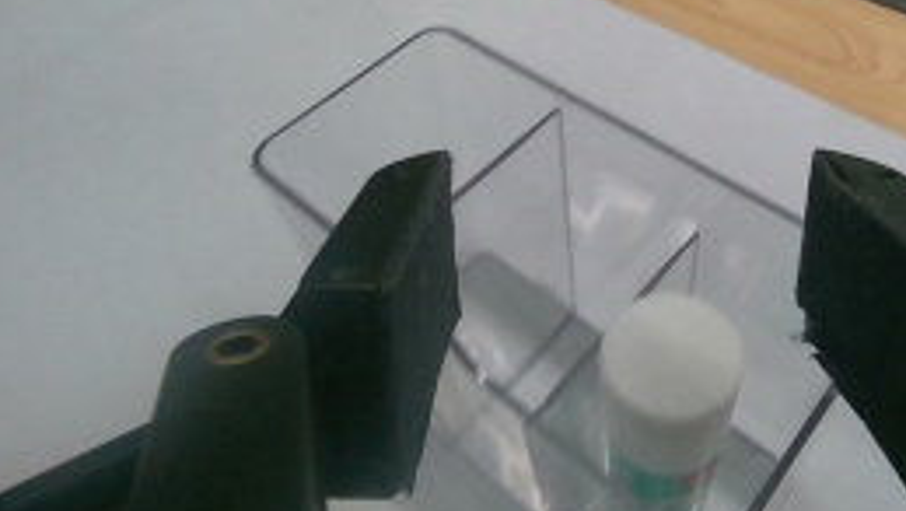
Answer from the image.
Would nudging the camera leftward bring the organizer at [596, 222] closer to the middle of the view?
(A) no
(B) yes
A

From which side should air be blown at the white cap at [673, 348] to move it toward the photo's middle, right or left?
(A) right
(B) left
A

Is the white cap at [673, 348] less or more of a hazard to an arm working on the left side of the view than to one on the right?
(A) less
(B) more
A

